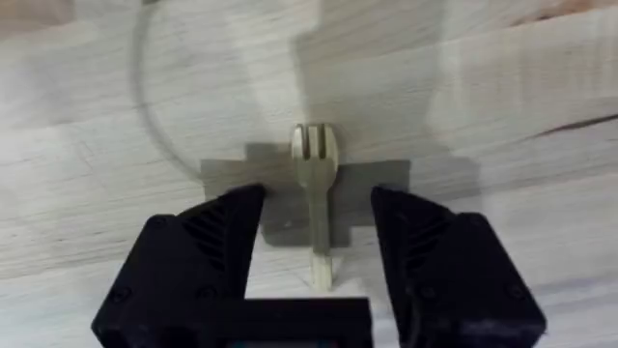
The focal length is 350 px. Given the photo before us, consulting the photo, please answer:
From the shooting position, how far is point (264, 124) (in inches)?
7.38

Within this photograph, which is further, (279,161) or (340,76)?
(279,161)

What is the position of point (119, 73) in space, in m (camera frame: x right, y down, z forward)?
(-0.097, -0.047, 0.176)

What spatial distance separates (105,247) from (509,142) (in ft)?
0.813

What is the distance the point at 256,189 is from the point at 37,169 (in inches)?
4.98

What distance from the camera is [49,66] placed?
17.5 cm

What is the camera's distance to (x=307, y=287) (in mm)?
237

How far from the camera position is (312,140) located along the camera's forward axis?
7.37 inches

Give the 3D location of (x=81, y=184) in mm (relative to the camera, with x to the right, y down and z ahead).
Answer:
(-133, 9, 203)

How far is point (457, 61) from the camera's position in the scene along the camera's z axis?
17.3 centimetres

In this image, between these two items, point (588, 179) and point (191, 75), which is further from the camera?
point (588, 179)

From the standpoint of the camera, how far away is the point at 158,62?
0.174 meters

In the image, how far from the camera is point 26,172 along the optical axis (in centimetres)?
20.0

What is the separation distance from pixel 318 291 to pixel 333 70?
0.139m

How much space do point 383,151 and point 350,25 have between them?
0.068 metres

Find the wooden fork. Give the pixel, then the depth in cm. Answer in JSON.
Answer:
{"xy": [316, 174], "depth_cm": 19.3}

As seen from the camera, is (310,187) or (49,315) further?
(49,315)

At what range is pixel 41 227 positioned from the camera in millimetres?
216
